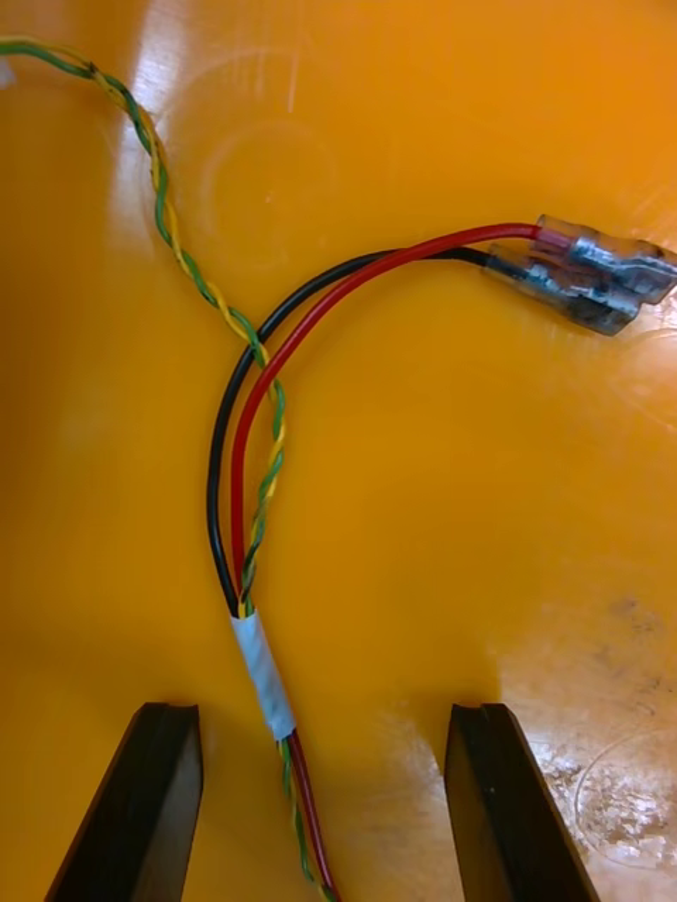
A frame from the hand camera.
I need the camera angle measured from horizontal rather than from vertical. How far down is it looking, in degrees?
~77 deg.
